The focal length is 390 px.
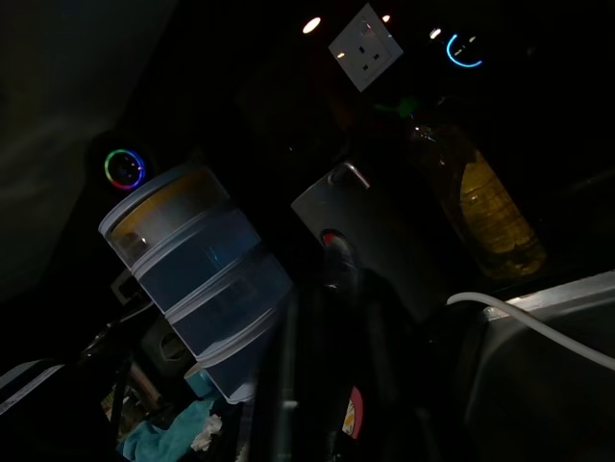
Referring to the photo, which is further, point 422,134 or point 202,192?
point 202,192

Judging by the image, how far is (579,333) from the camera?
390 millimetres

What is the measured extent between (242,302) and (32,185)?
58.2 centimetres

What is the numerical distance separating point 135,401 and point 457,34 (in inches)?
36.65

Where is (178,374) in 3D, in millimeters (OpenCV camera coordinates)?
(-272, 325, 822)

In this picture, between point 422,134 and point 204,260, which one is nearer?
point 422,134

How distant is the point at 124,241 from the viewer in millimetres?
635

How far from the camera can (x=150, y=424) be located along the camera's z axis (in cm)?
75.8

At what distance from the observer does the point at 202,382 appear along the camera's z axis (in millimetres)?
752

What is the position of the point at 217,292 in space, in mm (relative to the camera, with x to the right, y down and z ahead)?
(-140, 110, 613)

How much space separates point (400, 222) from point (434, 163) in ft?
0.289

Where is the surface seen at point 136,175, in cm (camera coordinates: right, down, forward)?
(-30.1, -8.4, 68.9)

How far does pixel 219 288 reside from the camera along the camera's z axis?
62.1 cm

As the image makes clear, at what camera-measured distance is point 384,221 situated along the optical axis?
492mm

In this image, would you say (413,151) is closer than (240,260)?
Yes

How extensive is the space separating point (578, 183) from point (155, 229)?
1.909 ft

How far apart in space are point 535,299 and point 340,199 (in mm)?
247

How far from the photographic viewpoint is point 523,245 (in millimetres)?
442

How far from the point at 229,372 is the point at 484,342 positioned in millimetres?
411

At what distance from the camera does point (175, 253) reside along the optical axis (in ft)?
1.989

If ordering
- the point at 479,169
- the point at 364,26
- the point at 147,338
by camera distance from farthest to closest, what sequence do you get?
the point at 147,338 > the point at 364,26 > the point at 479,169

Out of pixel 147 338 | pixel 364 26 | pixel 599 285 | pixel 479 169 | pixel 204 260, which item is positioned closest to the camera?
pixel 599 285

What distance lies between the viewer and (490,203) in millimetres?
447
